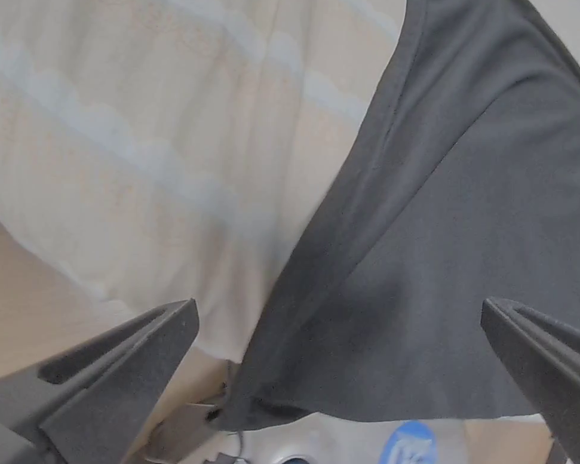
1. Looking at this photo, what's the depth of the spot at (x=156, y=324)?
3.5 in
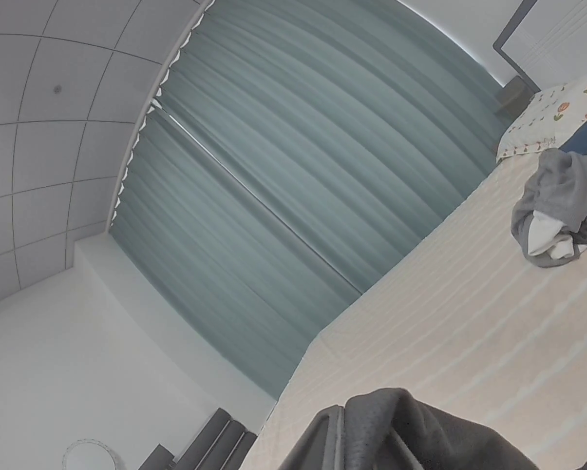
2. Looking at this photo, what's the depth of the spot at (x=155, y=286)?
107.2 in
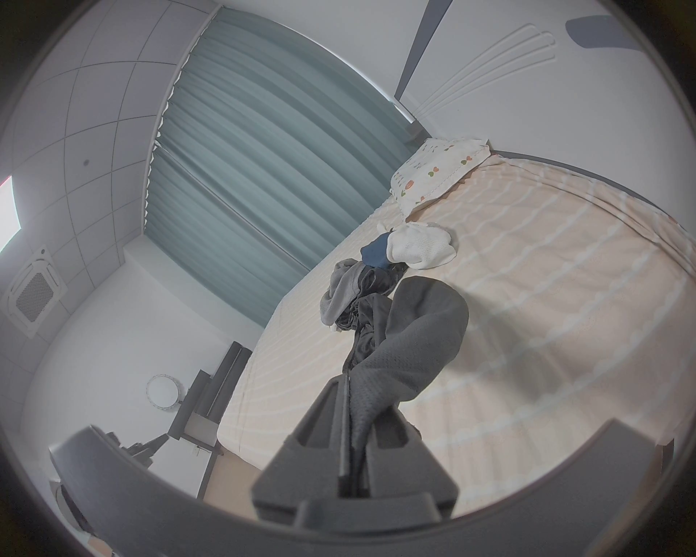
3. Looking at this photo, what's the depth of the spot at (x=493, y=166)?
17.8 in
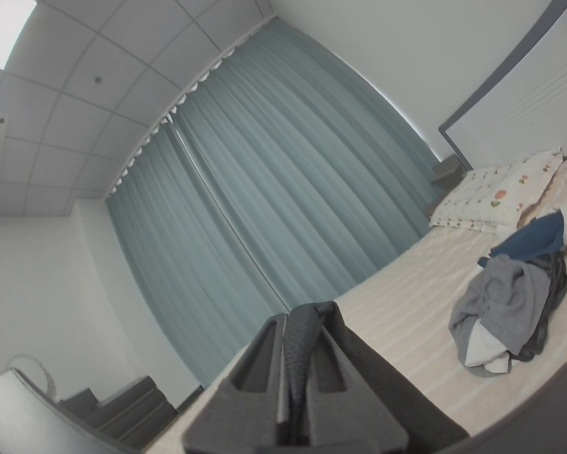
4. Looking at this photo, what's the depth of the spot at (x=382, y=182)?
55.9 in
